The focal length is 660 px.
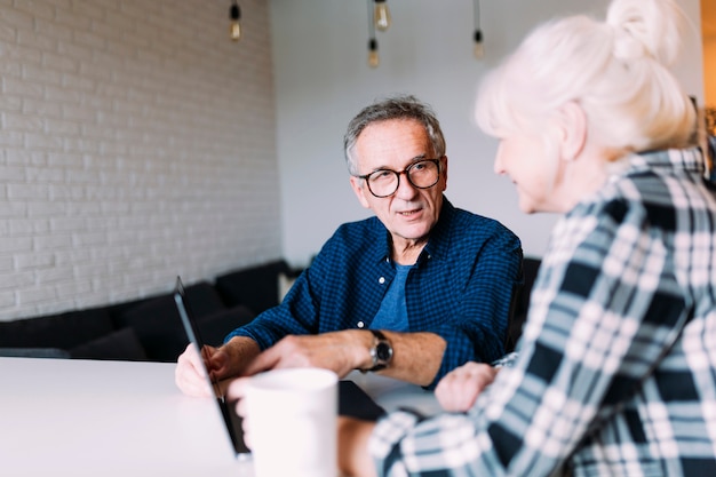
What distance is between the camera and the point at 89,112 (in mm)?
2994

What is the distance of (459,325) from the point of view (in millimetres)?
1214

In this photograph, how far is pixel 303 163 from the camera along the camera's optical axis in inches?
188

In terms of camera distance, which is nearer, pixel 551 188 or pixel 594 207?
pixel 594 207

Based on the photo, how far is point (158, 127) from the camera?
350 centimetres

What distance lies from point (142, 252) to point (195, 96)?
1.03 meters

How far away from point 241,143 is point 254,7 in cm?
101

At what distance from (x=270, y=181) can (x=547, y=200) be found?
405 centimetres

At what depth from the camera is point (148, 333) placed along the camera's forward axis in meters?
3.01

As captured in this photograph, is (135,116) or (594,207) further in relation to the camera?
(135,116)

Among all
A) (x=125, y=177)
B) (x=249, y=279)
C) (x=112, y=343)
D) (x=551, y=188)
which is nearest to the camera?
(x=551, y=188)

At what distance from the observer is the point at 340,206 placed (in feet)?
15.4

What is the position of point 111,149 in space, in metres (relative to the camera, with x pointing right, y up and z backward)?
(-1.16, 0.42, -3.13)

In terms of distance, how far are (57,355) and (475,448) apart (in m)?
1.40

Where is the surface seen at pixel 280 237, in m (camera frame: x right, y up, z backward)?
(-0.57, 0.01, -4.86)

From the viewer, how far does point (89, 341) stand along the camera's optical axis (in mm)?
2705

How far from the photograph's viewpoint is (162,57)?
140 inches

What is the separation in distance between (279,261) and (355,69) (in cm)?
145

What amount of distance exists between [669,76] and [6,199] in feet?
8.19

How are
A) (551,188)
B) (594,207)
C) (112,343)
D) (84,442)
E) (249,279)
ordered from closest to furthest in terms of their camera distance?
(594,207) < (551,188) < (84,442) < (112,343) < (249,279)

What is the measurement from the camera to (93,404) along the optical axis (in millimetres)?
1091

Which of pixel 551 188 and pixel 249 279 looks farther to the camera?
pixel 249 279

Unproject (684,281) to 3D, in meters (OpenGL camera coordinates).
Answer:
(0.31, -0.04, -0.62)
